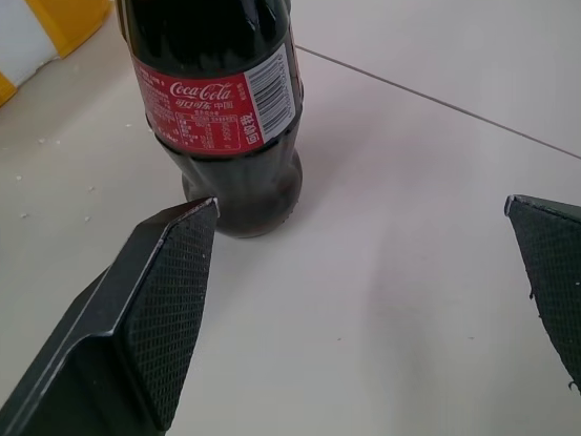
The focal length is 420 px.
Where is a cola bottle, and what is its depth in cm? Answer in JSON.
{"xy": [215, 69], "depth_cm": 11.2}
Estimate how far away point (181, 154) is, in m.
0.141
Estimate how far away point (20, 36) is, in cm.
23.1
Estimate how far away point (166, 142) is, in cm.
13.8
